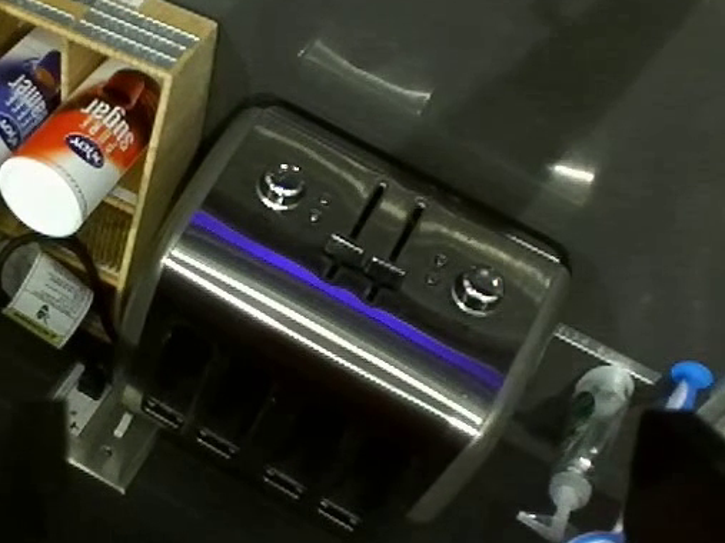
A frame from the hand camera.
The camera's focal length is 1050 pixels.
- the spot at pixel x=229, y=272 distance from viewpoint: 80.4 cm
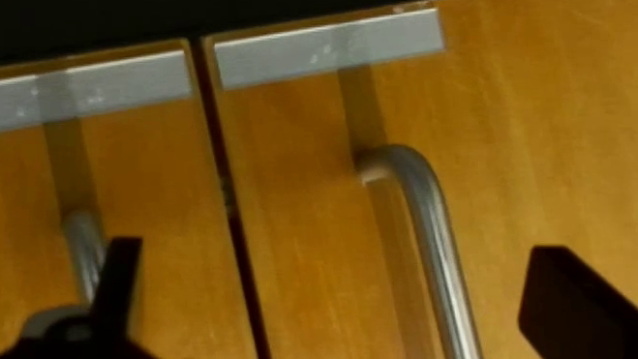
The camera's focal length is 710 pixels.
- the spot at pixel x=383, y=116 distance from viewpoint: 22.9 cm
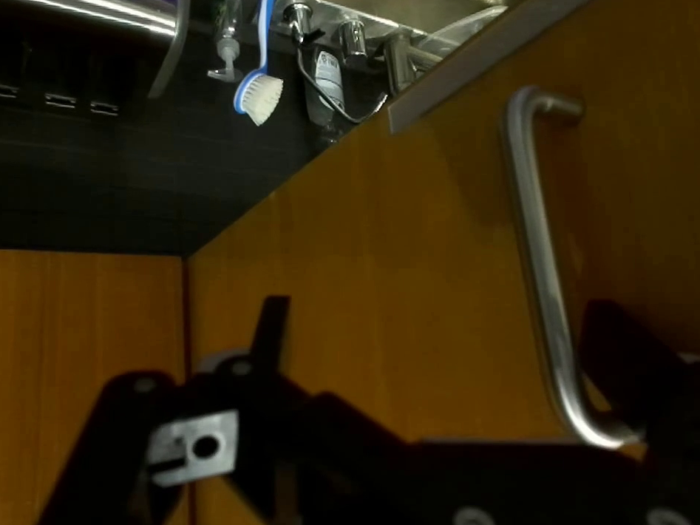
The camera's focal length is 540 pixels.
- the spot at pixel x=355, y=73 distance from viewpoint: 103.8 cm
